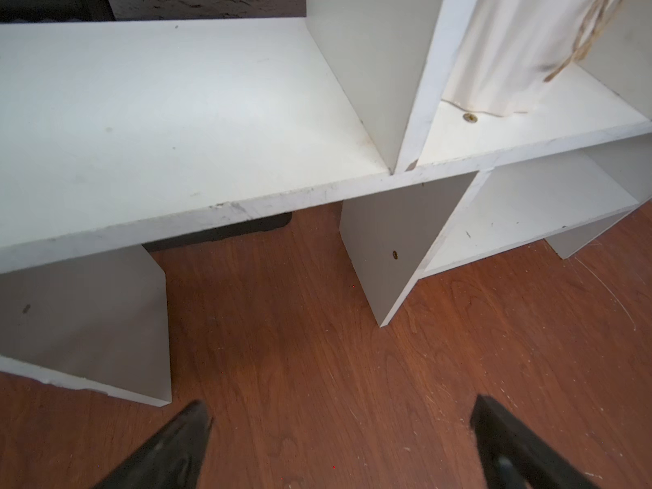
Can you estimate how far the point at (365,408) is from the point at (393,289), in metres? 0.126 m
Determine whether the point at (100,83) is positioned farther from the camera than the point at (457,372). No
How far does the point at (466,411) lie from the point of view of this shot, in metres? 0.291 m
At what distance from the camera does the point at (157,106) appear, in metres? 0.133 m
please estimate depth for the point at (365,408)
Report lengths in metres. 0.289 m
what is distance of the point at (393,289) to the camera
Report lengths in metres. 0.276 m
